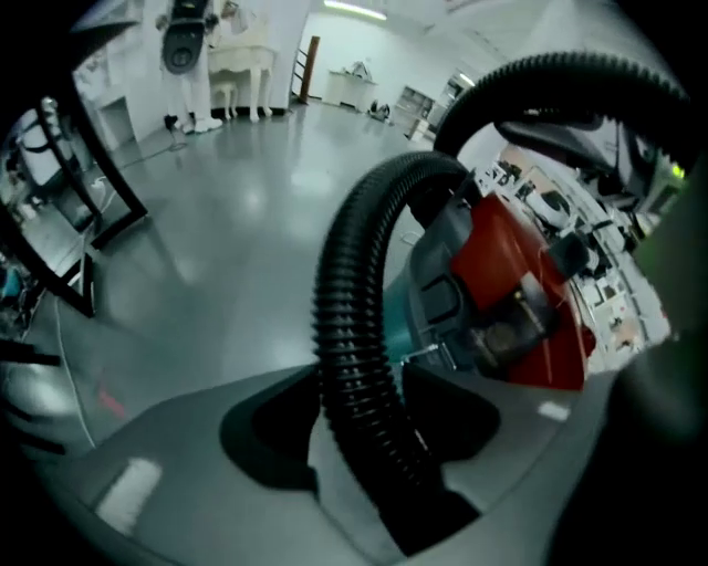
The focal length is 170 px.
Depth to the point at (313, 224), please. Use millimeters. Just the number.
635
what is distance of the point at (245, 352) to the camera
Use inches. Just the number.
14.4
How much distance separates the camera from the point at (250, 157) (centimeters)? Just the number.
76.7
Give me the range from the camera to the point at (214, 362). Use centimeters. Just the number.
32.5
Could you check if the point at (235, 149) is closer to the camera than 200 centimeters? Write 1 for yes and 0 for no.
1
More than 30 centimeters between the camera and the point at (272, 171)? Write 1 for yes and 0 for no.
1
